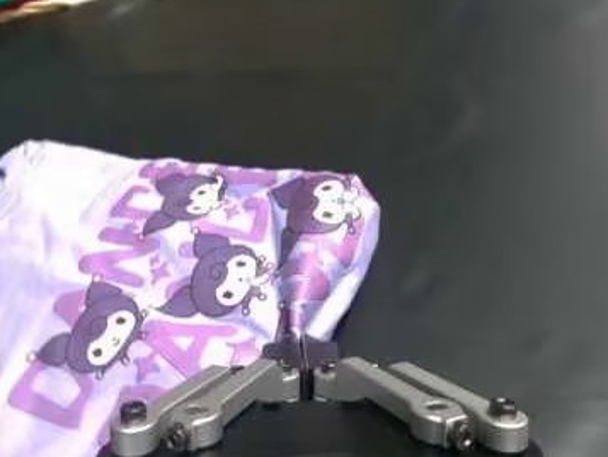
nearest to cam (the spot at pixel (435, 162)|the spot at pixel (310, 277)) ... the spot at pixel (310, 277)
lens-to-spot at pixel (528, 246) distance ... 261 millimeters
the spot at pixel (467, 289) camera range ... 251 millimeters
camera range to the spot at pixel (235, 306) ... 243 millimeters
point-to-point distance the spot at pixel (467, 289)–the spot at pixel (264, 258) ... 91 millimeters
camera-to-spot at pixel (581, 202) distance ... 272 millimeters
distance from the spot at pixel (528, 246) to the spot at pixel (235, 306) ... 135 millimeters
